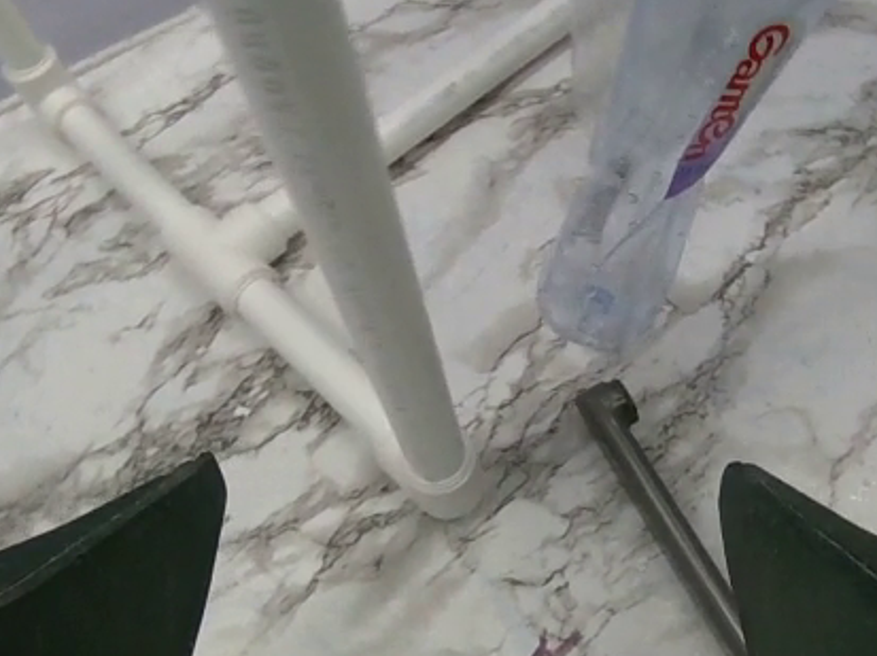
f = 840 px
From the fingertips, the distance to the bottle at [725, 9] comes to 14.4 cm.
